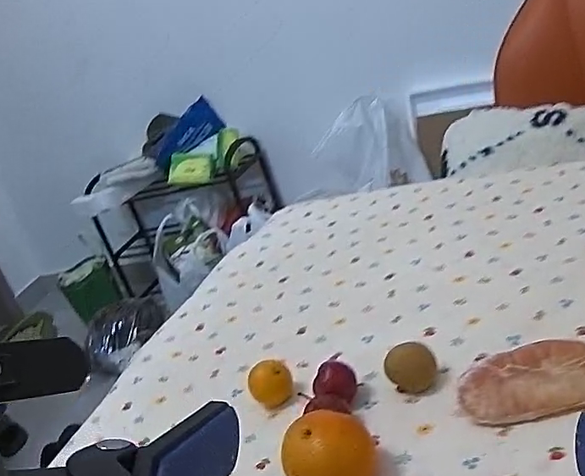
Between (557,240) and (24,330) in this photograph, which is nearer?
(557,240)

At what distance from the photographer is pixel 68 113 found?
2.27 meters

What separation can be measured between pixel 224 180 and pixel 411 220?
1.45m

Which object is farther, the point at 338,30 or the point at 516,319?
the point at 338,30

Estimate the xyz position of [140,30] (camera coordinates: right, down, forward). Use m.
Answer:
(-0.522, -0.682, 1.996)

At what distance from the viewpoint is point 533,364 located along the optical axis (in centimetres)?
27.1

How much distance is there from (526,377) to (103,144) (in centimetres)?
220.8

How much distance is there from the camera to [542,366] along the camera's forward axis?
26.9 centimetres

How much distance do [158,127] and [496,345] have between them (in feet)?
6.18

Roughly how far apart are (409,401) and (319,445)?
0.07 metres

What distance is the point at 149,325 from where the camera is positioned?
191.4 centimetres

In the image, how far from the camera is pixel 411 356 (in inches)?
12.17

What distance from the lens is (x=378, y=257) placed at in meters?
0.46

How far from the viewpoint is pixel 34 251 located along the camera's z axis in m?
2.72

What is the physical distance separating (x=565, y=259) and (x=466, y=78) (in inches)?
56.52

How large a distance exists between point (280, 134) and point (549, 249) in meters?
1.65

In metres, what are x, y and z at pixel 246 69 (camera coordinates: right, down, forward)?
(-0.152, -0.521, 1.930)

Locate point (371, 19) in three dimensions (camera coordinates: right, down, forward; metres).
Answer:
(0.207, -0.621, 1.711)

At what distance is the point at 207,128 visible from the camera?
6.598ft

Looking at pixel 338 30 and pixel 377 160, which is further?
pixel 338 30

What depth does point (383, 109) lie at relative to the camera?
1.64 m

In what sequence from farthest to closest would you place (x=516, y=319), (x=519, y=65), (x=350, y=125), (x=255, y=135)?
(x=255, y=135) > (x=350, y=125) > (x=519, y=65) > (x=516, y=319)

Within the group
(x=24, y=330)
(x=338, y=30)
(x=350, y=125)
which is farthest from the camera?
(x=24, y=330)
